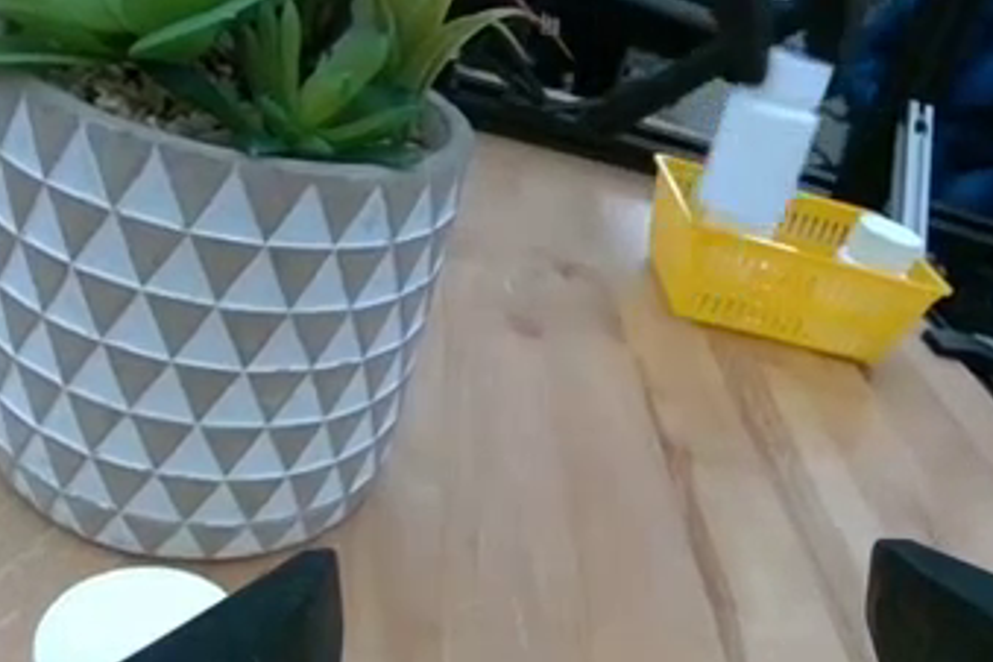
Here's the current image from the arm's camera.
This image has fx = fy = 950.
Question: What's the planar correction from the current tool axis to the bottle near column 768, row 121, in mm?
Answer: 93 millimeters right, then 34 millimeters up

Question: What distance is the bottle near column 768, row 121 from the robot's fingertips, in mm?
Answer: roughly 321 millimeters

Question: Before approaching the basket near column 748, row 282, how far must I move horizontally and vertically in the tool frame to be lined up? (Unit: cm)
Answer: 11.3 centimeters right, then 5.3 centimeters down

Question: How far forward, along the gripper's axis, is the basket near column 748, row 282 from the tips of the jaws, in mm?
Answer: roughly 397 millimeters

